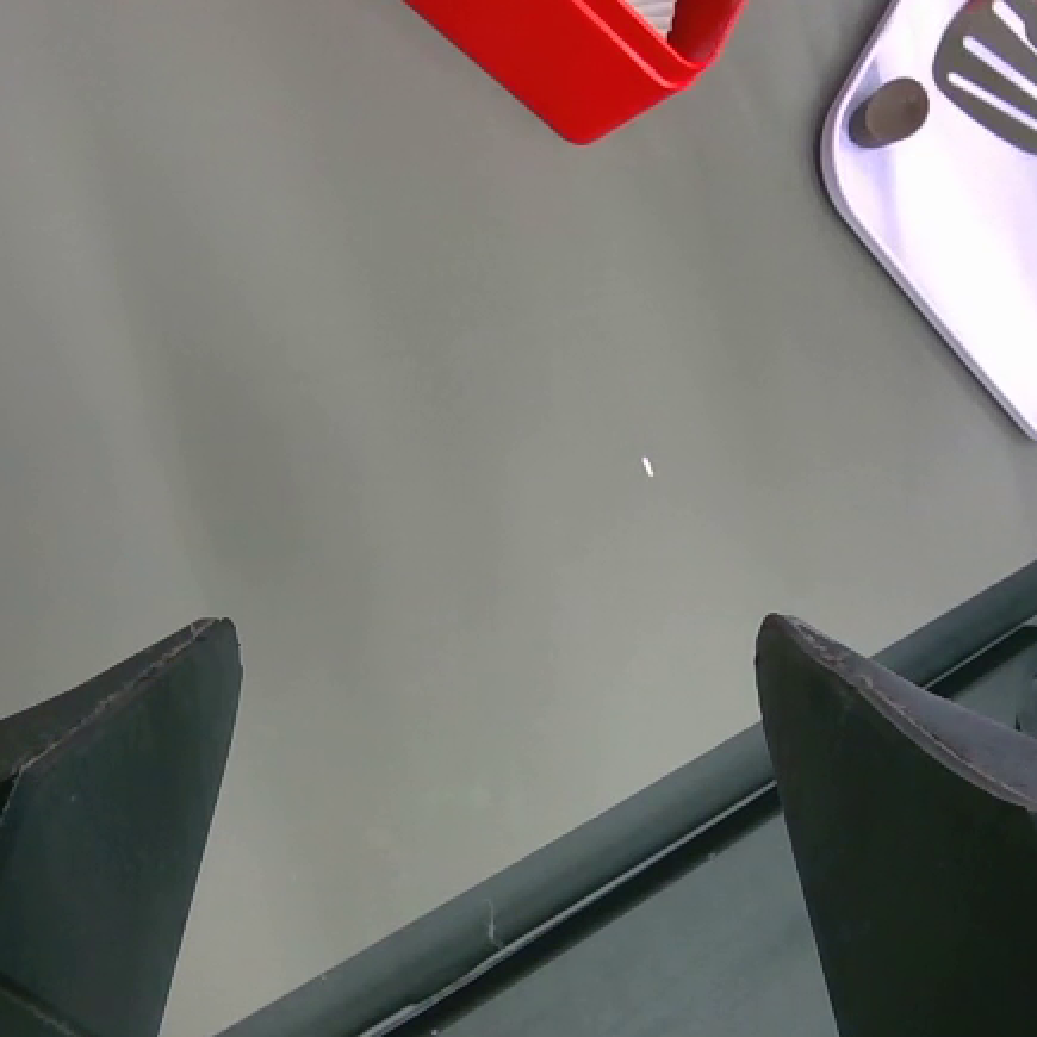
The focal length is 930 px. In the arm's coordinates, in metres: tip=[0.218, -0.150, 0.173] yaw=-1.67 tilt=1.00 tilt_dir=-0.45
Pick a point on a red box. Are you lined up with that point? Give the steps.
Red box: pixel (532, 13)
Going straight down, the gripper lands at: (262, 600)
Gap right in the image ≈ 0.071 m
Gap up in the image ≈ 0.182 m
Image right, in the arm's axes = (cos(yaw), sin(yaw)) = (cos(-1.67), sin(-1.67)) = (-0.099, -0.995)
Image up, in the arm's axes = (-sin(yaw), cos(yaw)) = (0.995, -0.099)
Move = gap right × image right + gap up × image up = 0.071 × (-0.099, -0.995) + 0.182 × (0.995, -0.099) = (0.174, -0.089) m
Target = tip + move = (0.218, -0.150) + (0.174, -0.089) = (0.392, -0.239) m
Distance to move = √(0.174² + (-0.089)²) = 0.195 m
Lined up (within 0.02 m)? 0.195 ≥ 0.02, so no
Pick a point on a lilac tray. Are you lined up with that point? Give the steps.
Lilac tray: pixel (1031, 258)
Going straight down, the gripper lands at: (262, 600)
Gap right in the image ≈ 0.381 m
Gap up in the image ≈ 0.161 m
Image right, in the arm's axes = (cos(yaw), sin(yaw)) = (cos(-1.67), sin(-1.67)) = (-0.099, -0.995)
Image up, in the arm's axes = (-sin(yaw), cos(yaw)) = (0.995, -0.099)
Move = gap right × image right + gap up × image up = 0.381 × (-0.099, -0.995) + 0.161 × (0.995, -0.099) = (0.122, -0.395) m
Target = tip + move = (0.218, -0.150) + (0.122, -0.395) = (0.340, -0.545) m
Distance to move = √(0.122² + (-0.395)²) = 0.413 m
Lined up (within 0.02 m)? 0.413 ≥ 0.02, so no
